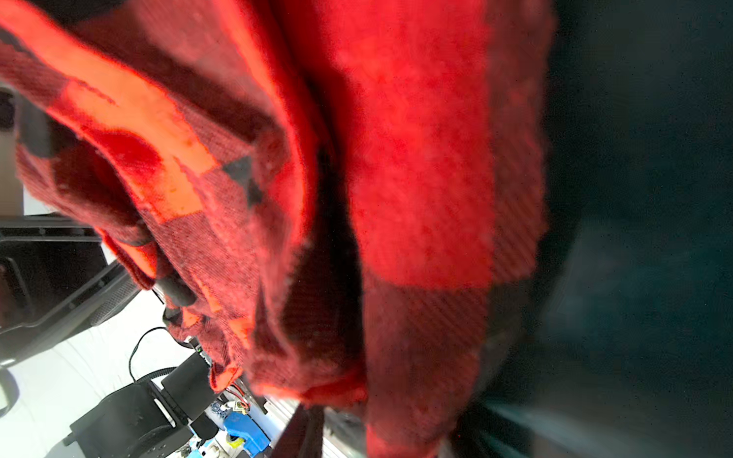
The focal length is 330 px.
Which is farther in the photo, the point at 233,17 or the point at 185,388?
the point at 185,388

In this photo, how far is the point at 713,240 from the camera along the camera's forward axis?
0.036 metres

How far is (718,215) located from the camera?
0.035 meters

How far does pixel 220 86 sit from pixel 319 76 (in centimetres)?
1.6

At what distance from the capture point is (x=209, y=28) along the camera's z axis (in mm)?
44

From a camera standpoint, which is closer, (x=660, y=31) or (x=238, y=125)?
(x=660, y=31)

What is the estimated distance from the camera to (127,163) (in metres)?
0.072

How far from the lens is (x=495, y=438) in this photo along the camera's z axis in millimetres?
87

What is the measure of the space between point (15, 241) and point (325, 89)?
7.85 inches

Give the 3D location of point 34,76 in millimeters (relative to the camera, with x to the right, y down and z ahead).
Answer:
(-61, -26, 60)

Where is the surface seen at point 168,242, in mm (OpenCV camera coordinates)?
(-53, 3, 89)

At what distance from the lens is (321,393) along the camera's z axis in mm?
69

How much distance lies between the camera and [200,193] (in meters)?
0.069

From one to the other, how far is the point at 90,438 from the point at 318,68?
0.463 metres

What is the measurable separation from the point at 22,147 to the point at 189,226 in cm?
4.6

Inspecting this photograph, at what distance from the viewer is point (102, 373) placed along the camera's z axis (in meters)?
0.629

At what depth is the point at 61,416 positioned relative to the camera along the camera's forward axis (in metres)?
0.598

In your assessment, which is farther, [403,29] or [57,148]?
[57,148]

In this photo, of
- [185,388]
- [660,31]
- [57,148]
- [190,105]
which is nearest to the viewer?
[660,31]

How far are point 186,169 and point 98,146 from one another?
2.0 centimetres

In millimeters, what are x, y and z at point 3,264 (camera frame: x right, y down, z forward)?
(-171, 16, 156)

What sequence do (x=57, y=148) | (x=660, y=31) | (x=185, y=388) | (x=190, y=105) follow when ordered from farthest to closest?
(x=185, y=388), (x=57, y=148), (x=190, y=105), (x=660, y=31)

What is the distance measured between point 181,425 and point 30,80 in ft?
1.460
